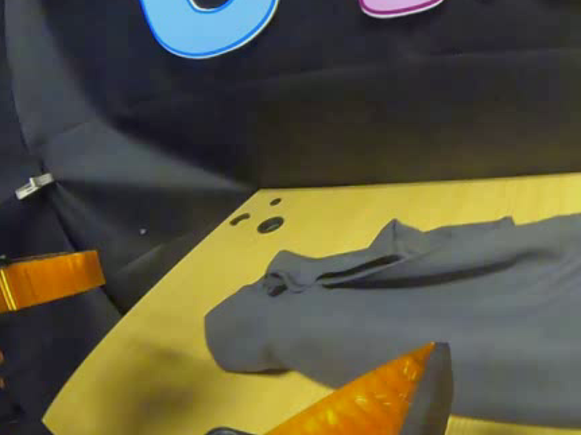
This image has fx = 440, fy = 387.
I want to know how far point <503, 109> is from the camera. 511 mm
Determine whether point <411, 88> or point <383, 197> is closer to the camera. point <411, 88>
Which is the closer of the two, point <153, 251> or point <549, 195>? point <549, 195>
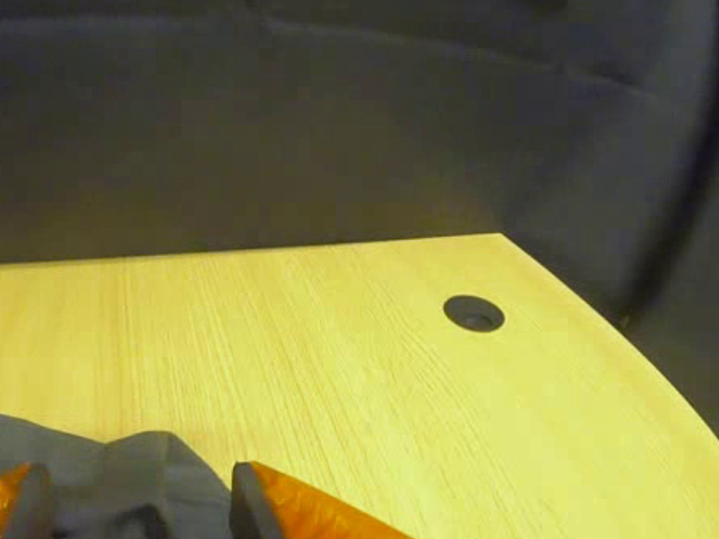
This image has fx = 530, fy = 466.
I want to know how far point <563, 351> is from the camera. 408 mm
